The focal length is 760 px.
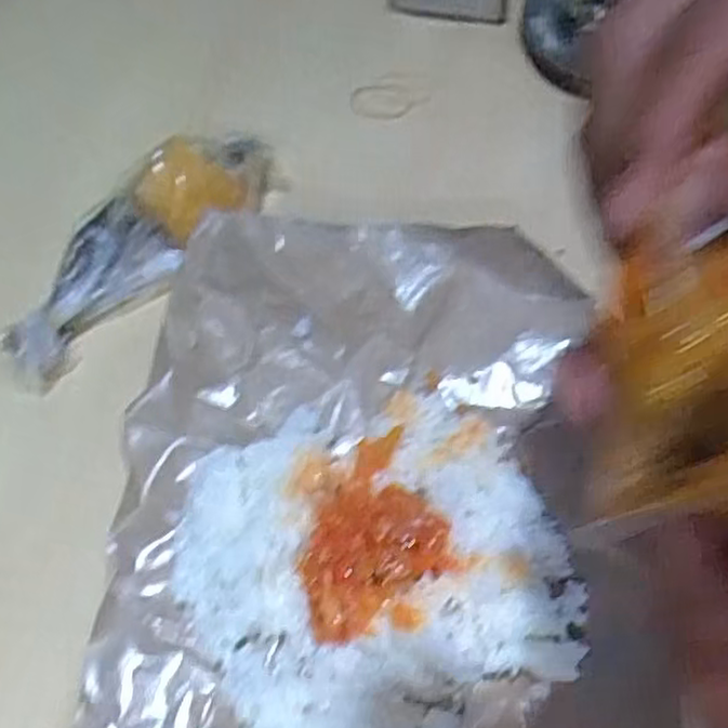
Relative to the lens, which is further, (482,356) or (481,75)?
(481,75)

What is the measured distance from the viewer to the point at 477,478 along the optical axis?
36.0 cm

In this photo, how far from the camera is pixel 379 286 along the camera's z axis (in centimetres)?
40.5

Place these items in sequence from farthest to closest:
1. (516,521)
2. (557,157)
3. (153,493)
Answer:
(557,157)
(153,493)
(516,521)

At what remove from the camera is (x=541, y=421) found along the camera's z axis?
390 mm

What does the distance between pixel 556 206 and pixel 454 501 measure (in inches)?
8.13

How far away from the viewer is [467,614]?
1.045 ft

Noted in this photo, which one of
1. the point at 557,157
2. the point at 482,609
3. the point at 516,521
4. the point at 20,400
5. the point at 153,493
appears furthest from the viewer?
the point at 557,157

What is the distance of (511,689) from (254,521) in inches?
5.54

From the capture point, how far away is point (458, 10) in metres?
0.558

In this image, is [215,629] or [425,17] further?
[425,17]

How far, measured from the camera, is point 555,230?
457 millimetres

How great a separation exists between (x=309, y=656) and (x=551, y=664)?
0.362 ft

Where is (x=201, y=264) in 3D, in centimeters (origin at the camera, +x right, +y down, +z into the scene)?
(-7.7, -4.5, 39.2)

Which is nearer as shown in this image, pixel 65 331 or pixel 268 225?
pixel 268 225

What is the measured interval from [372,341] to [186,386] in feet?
0.320

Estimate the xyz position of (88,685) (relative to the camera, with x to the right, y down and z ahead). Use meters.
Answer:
(-0.127, 0.149, 0.341)

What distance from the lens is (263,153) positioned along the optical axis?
48.1 centimetres

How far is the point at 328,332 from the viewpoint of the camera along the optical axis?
1.319ft

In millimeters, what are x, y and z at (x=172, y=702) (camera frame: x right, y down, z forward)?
(-87, 155, 332)

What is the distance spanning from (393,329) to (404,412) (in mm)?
50

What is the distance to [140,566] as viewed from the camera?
0.367 m

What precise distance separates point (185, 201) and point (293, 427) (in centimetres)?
13.8
